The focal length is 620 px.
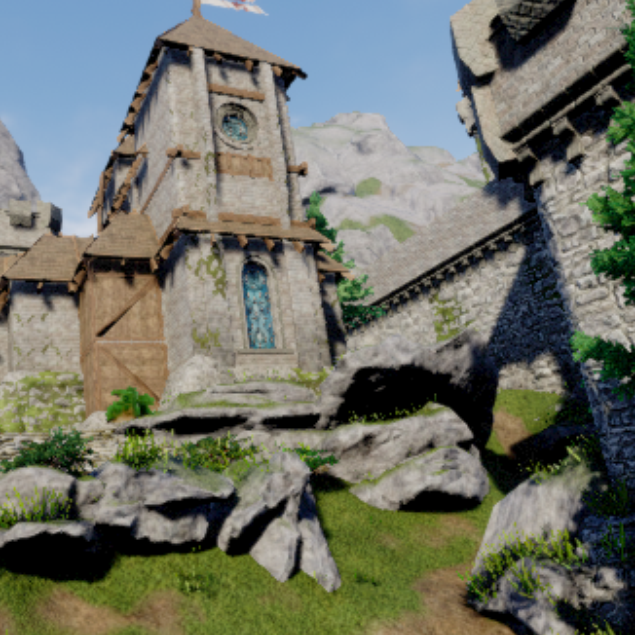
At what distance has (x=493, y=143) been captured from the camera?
14.6 meters

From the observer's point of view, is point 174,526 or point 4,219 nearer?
point 174,526

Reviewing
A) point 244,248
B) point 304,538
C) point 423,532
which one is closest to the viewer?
point 304,538

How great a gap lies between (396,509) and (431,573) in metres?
3.28

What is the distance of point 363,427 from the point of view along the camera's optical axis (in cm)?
1997

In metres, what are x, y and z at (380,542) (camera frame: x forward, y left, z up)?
(16.62, -1.60, -5.95)

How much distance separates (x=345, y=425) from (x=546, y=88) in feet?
36.6

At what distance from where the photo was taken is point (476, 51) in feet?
49.2

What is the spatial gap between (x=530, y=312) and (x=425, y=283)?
7.24m

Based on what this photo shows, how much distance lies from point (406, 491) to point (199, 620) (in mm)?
8675

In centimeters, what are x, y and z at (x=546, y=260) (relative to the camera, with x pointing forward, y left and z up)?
(3032, -1040, 263)

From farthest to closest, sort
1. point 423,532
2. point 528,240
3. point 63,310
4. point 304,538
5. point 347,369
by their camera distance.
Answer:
1. point 528,240
2. point 63,310
3. point 347,369
4. point 423,532
5. point 304,538

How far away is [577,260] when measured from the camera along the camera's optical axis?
43.8ft

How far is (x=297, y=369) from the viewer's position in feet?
82.4

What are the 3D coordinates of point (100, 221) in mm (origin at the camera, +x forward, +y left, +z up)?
(34272, 12378, 5464)

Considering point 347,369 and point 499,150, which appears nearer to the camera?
point 499,150

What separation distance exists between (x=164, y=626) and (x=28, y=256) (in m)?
21.1

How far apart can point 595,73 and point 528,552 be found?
30.9 ft

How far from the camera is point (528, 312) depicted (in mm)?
31051

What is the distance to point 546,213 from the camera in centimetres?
1412

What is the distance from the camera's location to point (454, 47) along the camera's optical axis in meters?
15.6

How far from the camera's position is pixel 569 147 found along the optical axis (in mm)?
13499

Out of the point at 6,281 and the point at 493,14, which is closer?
the point at 493,14
